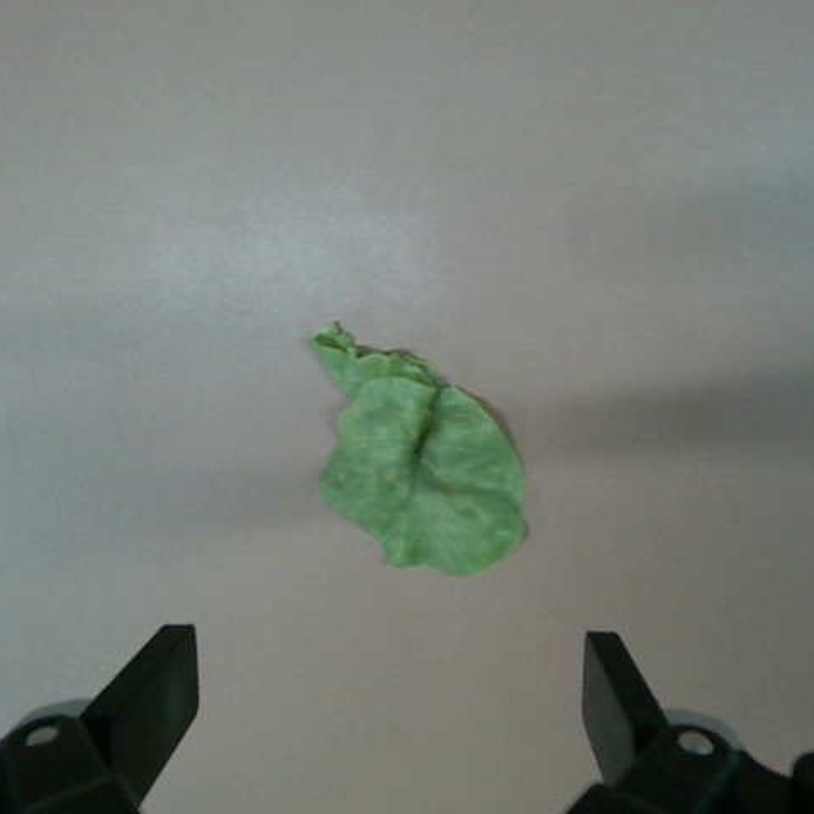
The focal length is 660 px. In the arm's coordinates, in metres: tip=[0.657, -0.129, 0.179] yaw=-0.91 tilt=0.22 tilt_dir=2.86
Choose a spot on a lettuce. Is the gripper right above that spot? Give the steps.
Lettuce: at (423, 470)
Spot straight below the gripper: (474, 462)
Offset right in the image ≈ -0.026 m
Offset up in the image ≈ -0.005 m
Image right, in the arm's axes = (cos(yaw), sin(yaw)) = (cos(-0.91), sin(-0.91)) = (0.614, -0.790)
Image up, in the arm's axes = (-sin(yaw), cos(yaw)) = (0.790, 0.614)
Move = offset right × image right + offset up × image up = -0.026 × (0.614, -0.790) + (-0.005) × (0.790, 0.614) = (-0.020, 0.017) m
Target = tip + move = (0.657, -0.129) + (-0.020, 0.017) = (0.637, -0.112) m
Distance to move = √((-0.020)² + 0.017²) = 0.026 m
Lined up (within 0.02 m)? 0.026 ≥ 0.02, so no
